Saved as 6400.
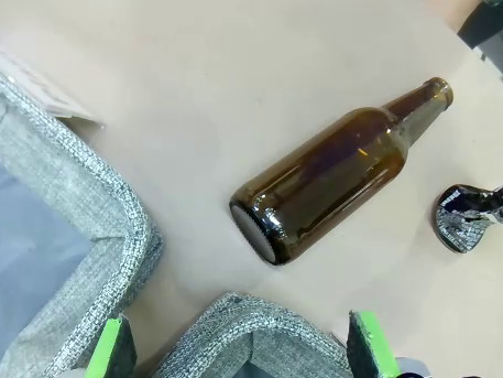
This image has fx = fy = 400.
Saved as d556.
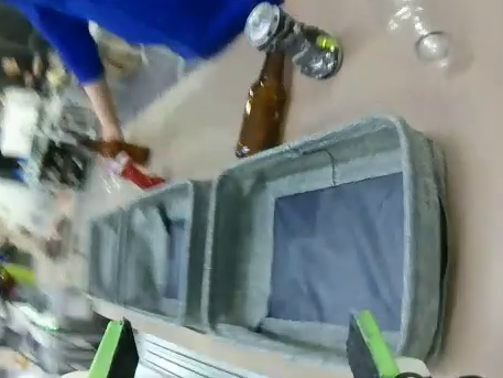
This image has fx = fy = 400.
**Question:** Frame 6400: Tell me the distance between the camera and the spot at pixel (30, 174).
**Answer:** 22.2 centimetres

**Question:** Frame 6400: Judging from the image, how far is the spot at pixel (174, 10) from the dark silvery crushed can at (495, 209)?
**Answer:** 27.5 centimetres

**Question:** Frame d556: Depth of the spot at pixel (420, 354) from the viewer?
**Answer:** 29.6 centimetres

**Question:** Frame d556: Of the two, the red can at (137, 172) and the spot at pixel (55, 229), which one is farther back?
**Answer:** the spot at pixel (55, 229)

